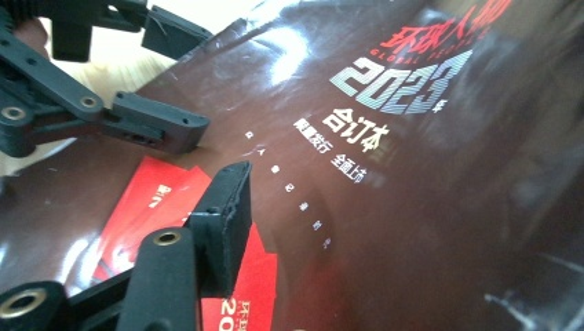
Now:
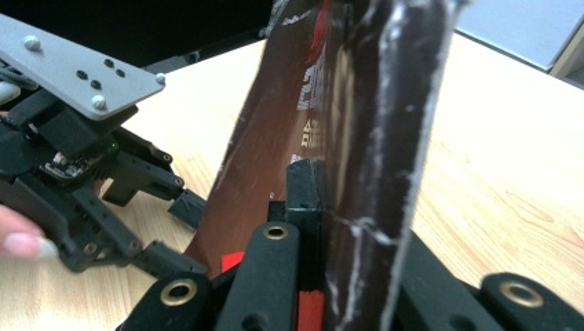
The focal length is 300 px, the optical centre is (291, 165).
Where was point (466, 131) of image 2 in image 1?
out of view
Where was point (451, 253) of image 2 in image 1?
out of view
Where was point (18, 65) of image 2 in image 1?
out of view
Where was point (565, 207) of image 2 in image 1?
out of view
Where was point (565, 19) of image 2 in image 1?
out of view
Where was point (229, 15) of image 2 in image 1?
out of view
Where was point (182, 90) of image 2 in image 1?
out of view
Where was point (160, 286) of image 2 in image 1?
on the gripper
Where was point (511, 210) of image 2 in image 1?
out of view
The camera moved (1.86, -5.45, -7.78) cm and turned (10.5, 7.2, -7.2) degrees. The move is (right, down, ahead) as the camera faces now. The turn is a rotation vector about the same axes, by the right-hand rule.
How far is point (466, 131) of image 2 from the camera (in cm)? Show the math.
In image 1: out of view, so can't triangulate
Depth ≈ 29.5 cm
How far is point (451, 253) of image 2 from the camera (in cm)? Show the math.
In image 1: out of view, so can't triangulate
Depth ≈ 21.8 cm
